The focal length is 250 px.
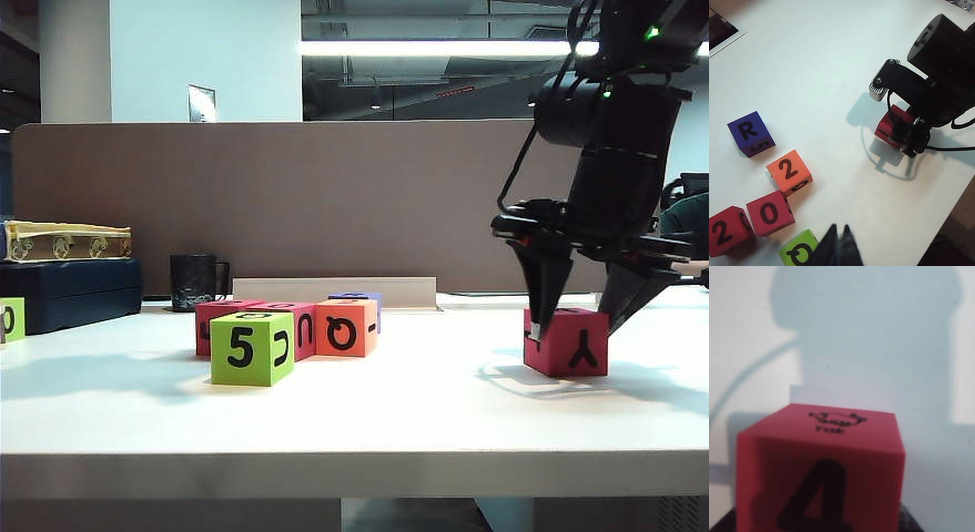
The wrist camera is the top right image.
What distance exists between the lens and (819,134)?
0.484 meters

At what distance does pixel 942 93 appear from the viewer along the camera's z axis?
0.319m

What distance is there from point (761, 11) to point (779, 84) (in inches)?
7.67

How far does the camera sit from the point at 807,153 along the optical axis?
46.9cm

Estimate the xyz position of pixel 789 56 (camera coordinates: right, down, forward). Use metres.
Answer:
(-0.110, -0.162, 0.545)

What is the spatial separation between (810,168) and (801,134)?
6.6 cm

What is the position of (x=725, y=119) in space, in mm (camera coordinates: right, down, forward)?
(-212, -24, 485)

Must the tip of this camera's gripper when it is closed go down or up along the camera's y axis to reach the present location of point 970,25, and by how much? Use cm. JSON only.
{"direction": "up", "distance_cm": 15.8}

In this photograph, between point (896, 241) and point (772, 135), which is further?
point (772, 135)

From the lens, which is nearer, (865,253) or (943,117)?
(943,117)

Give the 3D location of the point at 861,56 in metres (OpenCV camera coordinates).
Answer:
(0.044, -0.170, 0.556)

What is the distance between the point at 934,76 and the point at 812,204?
0.288 metres

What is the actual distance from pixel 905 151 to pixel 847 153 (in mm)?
136

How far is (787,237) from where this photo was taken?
0.416 meters

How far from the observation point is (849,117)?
500mm

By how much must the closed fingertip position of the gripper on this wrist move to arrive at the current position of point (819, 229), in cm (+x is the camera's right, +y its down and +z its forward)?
(-3.6, 12.1, 32.7)

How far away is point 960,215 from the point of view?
1.174 m

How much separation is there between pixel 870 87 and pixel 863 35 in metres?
0.243

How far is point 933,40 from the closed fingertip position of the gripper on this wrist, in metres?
0.234

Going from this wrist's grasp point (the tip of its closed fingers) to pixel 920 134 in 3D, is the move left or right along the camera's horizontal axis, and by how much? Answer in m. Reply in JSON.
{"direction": "right", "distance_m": 0.117}

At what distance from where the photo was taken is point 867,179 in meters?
0.456

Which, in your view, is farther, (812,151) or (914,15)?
(914,15)

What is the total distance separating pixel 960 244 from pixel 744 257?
105.4 centimetres

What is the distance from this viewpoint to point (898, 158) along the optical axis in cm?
47.4

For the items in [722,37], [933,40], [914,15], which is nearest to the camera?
[933,40]

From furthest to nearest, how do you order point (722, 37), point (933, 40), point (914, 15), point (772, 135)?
point (914, 15) > point (722, 37) > point (772, 135) > point (933, 40)

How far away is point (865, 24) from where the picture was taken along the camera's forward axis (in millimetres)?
589
